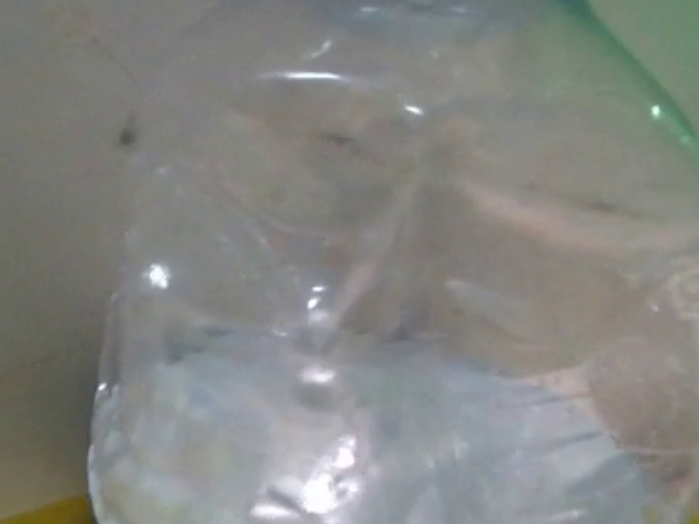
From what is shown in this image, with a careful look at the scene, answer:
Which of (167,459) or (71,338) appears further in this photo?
(71,338)

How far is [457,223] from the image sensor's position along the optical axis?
92 millimetres

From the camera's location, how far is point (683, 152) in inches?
4.39

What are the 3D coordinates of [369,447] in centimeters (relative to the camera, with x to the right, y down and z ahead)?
(0.2, 1.6, 6.3)

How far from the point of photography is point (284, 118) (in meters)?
0.083

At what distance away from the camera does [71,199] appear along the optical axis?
79 millimetres

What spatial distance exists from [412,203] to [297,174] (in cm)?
1.5

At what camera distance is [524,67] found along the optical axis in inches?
3.72

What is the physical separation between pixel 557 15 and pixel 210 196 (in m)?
0.052

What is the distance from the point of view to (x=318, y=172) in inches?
3.36

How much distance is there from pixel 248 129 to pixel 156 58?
13 mm

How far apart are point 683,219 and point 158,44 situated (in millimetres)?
87

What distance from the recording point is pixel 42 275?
81 mm

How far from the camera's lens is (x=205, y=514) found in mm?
63

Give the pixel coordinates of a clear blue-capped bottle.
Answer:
[405, 378]

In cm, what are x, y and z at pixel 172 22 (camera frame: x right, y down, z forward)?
(-1.9, -2.6, 7.6)

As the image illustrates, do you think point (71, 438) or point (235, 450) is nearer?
point (235, 450)
